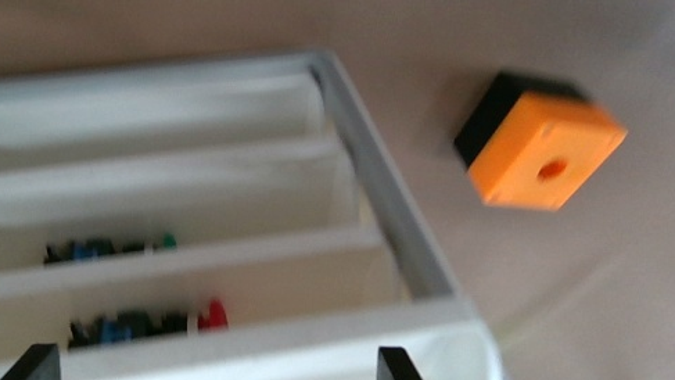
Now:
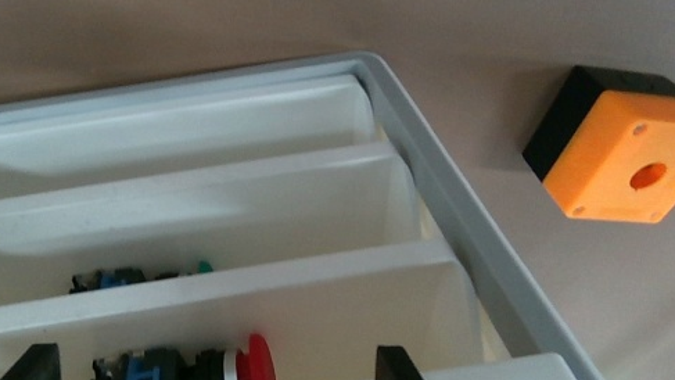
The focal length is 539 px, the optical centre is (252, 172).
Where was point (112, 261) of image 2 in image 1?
[84, 232]
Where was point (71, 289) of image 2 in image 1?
[45, 257]
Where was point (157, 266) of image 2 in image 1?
[125, 238]
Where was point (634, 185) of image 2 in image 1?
[541, 177]
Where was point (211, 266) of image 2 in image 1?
[174, 240]
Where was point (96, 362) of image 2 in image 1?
[73, 324]
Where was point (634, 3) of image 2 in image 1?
[553, 20]
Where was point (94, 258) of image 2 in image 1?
[67, 229]
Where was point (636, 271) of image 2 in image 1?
[544, 246]
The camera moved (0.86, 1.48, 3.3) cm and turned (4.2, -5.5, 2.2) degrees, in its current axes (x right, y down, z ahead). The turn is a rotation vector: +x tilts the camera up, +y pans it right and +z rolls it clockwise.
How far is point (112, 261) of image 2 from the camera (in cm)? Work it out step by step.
In image 1: (84, 232)
Lens distortion: small
Corrected for the turn = (84, 232) rotated by (-4.2, 5.5, -2.2) degrees = (141, 276)
Shift in x = 141 − 112 = 29 px
Pixels from centre = 141 − 252 = -111 px
Depth = (focal length × move right − pixels from centre × move ahead) ÷ shift = (539 × 0.86 − (-111) × 3.3) ÷ 29 = (463.54 − (-366.3)) ÷ 29 = 829.84 ÷ 29 = 28.6 cm
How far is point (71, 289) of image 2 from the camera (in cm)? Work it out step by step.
In image 1: (45, 257)
Lens distortion: small
Corrected for the turn = (45, 257) rotated by (-4.2, 5.5, -2.2) degrees = (104, 302)
Shift in x = 104 − 71 = 33 px
Pixels from centre = 104 − 252 = -148 px
Depth = (focal length × move right − pixels from centre × move ahead) ÷ shift = (539 × 0.86 − (-148) × 3.3) ÷ 33 = (463.54 − (-488.4)) ÷ 33 = 951.94 ÷ 33 = 28.8 cm
